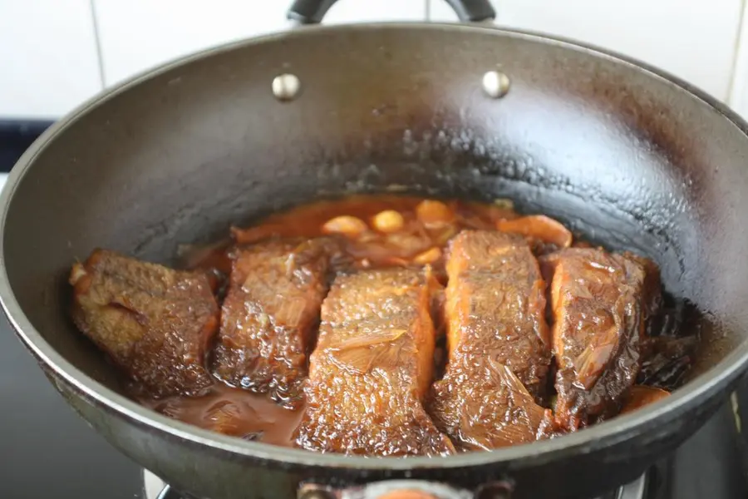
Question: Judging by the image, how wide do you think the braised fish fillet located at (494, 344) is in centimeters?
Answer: 4.0 centimetres wide.

